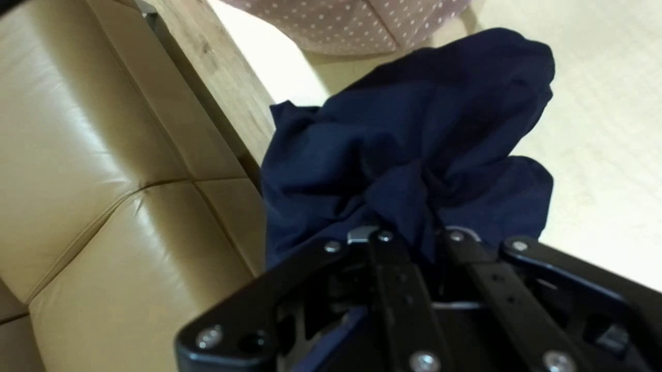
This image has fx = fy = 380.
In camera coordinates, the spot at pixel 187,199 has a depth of 29 in.
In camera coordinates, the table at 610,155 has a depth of 16 in.
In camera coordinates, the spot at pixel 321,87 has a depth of 21 in.
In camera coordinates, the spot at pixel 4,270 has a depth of 33 in.
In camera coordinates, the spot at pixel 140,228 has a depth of 27 in.
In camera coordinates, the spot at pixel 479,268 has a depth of 4 in.
